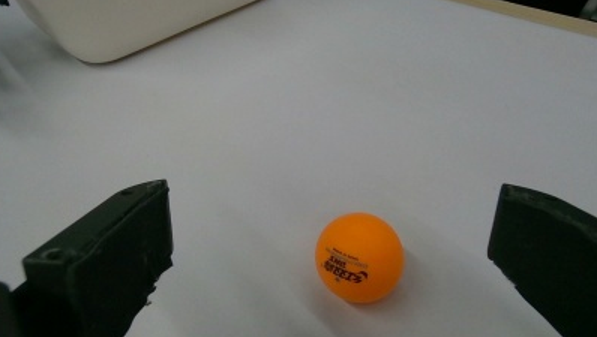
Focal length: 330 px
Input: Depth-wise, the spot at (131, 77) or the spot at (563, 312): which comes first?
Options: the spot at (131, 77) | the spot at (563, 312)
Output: the spot at (563, 312)
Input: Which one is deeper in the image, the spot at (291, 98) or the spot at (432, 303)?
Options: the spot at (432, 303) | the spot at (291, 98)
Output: the spot at (291, 98)
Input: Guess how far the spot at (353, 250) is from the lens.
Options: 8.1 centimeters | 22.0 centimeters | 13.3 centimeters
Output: 13.3 centimeters
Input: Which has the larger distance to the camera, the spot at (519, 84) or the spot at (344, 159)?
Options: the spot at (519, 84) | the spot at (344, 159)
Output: the spot at (519, 84)
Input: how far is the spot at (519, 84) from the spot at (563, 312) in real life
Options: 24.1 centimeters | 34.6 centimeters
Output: 24.1 centimeters
